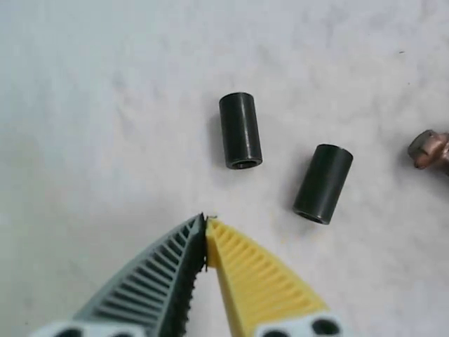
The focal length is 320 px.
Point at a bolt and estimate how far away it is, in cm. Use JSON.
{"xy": [428, 148], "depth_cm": 15.2}
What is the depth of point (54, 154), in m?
0.178
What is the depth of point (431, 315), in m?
0.141
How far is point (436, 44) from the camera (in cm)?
17.3
